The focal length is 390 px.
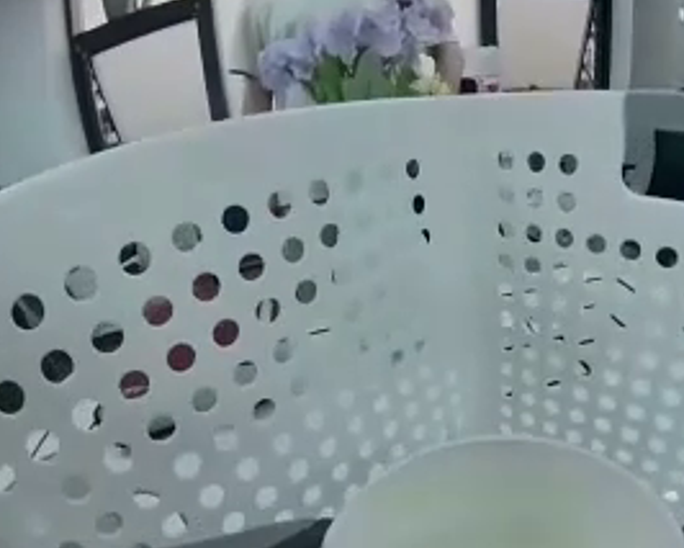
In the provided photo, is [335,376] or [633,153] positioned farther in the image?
[633,153]

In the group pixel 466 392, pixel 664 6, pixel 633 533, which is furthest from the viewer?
pixel 664 6

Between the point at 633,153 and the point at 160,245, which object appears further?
the point at 633,153

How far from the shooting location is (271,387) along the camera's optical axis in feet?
0.481

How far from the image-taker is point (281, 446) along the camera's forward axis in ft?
0.483

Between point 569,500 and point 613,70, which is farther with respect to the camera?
point 613,70

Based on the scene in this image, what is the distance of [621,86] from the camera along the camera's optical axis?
2164mm

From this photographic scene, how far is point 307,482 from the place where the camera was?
0.154 meters

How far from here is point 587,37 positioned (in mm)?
2310

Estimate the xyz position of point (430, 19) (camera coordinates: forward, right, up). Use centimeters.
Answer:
(28.3, 5.3, 19.9)

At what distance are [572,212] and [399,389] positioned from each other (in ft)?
0.367

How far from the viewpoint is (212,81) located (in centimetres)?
251.3

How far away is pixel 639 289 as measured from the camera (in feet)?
0.404

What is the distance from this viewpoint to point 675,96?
0.319 feet

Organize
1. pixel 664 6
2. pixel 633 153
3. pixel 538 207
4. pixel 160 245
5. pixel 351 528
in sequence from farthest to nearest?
pixel 633 153, pixel 664 6, pixel 538 207, pixel 160 245, pixel 351 528

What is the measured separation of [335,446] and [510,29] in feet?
9.839

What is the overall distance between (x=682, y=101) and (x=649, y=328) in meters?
0.091

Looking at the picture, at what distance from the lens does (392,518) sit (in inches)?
3.10

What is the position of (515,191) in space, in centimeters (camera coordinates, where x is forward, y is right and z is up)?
(16.1, 7.3, 3.9)

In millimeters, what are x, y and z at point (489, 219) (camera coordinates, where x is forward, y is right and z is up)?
(176, 67, 27)

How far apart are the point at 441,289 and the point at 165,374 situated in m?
0.120

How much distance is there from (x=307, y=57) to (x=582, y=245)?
0.886 feet

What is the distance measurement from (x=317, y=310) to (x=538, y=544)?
0.359ft
